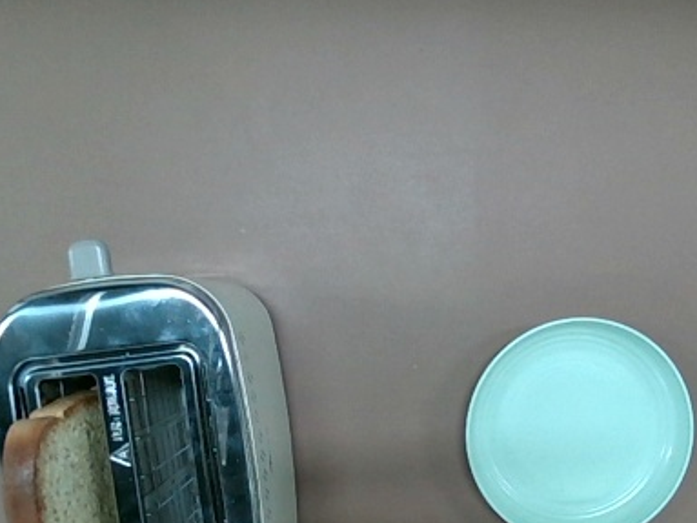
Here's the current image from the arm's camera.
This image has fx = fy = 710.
Prompt: The toaster near [233, 438] is it farther from camera than the surface at [182, 248]? (Y/N)
Response: N.

Prompt: Which sits closer to the camera, the surface at [19, 252] or the surface at [195, 307], in this frame? Answer in a sentence.
Response: Measured from the camera, the closer of the surface at [19, 252] and the surface at [195, 307] is the surface at [195, 307].

Prompt: If I drew a straight line from the surface at [195, 307] to the surface at [182, 248], how long would it be? Answer in a sentence.
Response: A string stretched from the surface at [195, 307] to the surface at [182, 248] would measure 19.9 cm.

Prompt: Depth reading at the surface at [370, 427]? Answer in a sentence.
Response: The surface at [370, 427] is at a depth of 60.8 cm.

Prompt: Nearer to camera: the surface at [124, 285], or the surface at [532, 429]? Answer in a sentence.
Response: Between the surface at [124, 285] and the surface at [532, 429], the one more in the foreground is the surface at [124, 285].

Prompt: what is distance between the toaster near [233, 438] and the surface at [39, 498]
Answer in a sentence.
Response: The distance of the toaster near [233, 438] from the surface at [39, 498] is about 11.0 cm.

Prompt: What depth does the camera see the surface at [39, 498] at? Answer in a sentence.
Response: The scene depth at the surface at [39, 498] is 38.9 cm.

